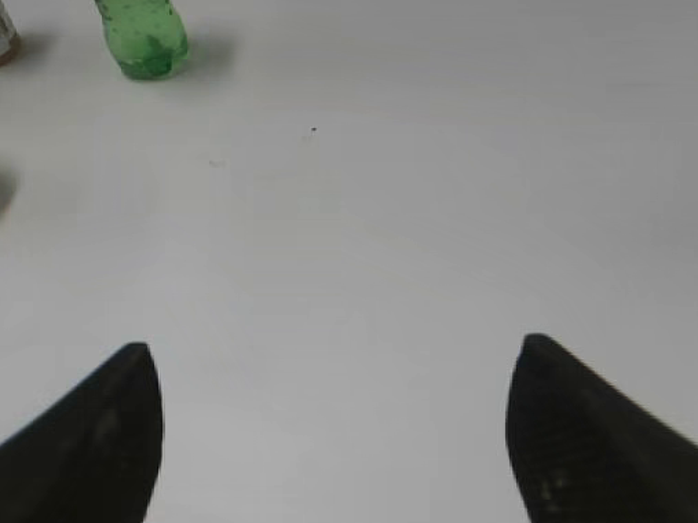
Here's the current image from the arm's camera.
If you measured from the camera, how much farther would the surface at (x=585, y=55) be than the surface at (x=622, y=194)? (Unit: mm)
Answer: Depth difference is 81 mm.
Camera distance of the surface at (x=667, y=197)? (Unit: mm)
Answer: Estimated at 423 mm.
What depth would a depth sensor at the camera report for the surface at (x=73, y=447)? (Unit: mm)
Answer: Its depth is about 84 mm.
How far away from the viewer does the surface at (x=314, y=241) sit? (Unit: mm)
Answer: Estimated at 422 mm.
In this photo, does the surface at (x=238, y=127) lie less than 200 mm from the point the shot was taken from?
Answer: No
